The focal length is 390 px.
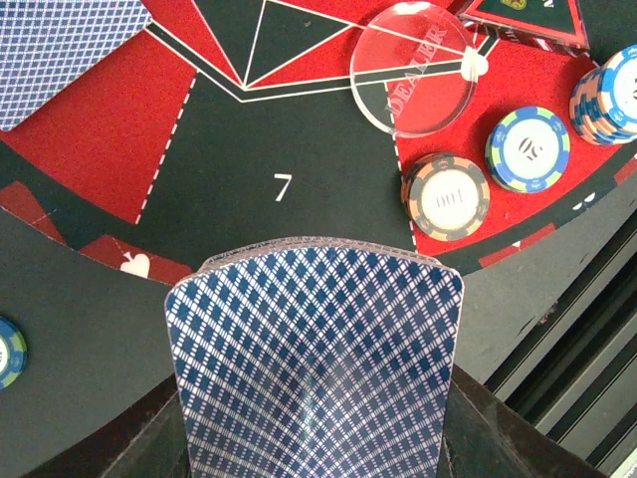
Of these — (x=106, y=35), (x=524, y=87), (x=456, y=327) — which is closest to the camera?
(x=456, y=327)

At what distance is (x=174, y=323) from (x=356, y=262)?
35 millimetres

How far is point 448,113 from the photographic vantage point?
18.9 centimetres

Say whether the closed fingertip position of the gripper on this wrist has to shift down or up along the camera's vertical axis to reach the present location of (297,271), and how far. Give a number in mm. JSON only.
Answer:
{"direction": "up", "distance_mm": 27}

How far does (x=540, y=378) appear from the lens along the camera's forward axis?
0.719 ft

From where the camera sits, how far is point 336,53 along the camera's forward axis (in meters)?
0.18

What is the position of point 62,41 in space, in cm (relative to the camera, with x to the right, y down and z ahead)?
(-11.5, -8.9, 17.2)

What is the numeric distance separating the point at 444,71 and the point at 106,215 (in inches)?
6.93

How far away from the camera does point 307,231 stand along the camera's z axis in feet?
0.63

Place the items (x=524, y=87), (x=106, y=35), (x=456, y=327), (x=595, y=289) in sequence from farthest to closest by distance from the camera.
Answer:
(x=595, y=289)
(x=524, y=87)
(x=106, y=35)
(x=456, y=327)

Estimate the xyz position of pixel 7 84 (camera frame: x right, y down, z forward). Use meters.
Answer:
(-0.140, -0.070, 0.173)

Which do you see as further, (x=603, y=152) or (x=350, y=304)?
(x=603, y=152)

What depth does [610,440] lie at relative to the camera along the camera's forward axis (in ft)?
0.73

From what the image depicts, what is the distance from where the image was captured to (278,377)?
7.9 centimetres

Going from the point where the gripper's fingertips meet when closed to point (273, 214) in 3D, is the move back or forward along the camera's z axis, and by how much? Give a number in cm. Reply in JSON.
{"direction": "forward", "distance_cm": 9.5}

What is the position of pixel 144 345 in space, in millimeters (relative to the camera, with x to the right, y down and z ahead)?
(-87, 52, 194)

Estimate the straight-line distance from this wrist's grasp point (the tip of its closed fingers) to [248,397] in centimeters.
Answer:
2.3

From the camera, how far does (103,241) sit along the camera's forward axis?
18.5 cm

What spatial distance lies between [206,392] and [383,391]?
0.115ft

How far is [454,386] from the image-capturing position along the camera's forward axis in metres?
0.07

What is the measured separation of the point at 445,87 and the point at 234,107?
4.01 inches

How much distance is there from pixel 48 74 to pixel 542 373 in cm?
29.4

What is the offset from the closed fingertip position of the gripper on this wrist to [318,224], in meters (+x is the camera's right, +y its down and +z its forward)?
(-0.001, -0.041, 0.097)

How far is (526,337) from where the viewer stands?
21.7cm

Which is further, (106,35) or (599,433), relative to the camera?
(599,433)

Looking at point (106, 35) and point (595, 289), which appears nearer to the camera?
point (106, 35)

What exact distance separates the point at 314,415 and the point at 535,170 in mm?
164
